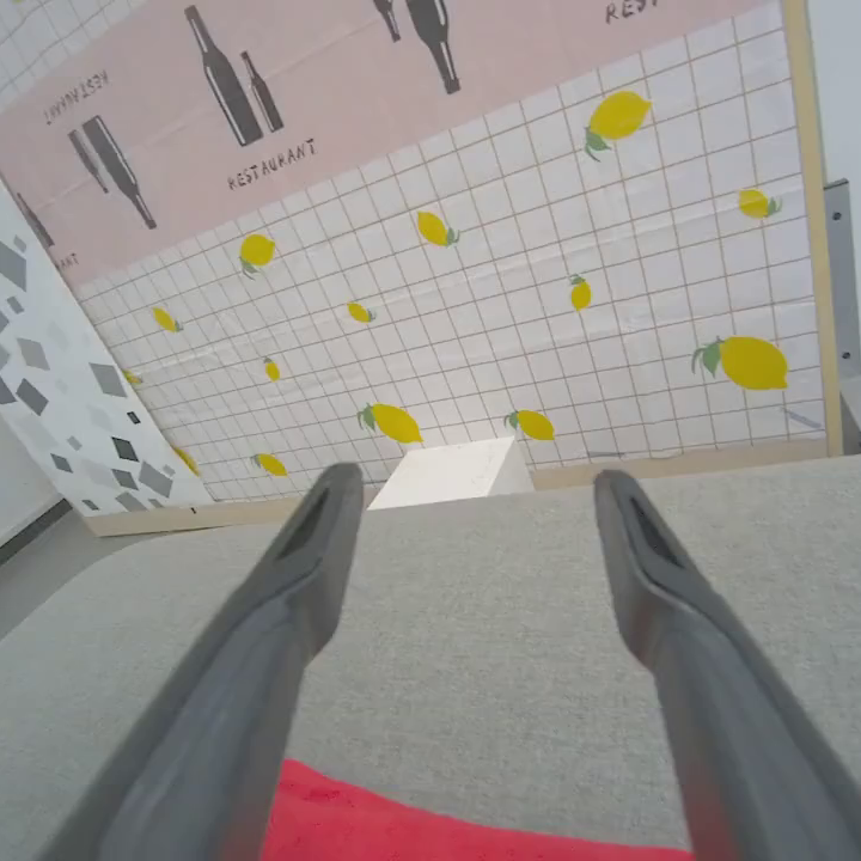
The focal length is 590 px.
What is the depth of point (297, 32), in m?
0.771
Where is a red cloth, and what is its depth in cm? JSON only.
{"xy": [337, 823], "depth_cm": 23.9}
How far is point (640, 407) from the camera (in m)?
0.896
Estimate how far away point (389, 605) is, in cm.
38.0
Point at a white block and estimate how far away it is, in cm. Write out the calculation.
Pixel: (464, 470)
Opposite edges: (389, 479), (525, 463)
Size in pixels = √((525 − 389)² + (479 − 463)²) = 137 px
True size ≈ 23.6 cm
Depth = focal length × true size ÷ size in pixels = 590 × 23.6 ÷ 137 = 101.6 cm
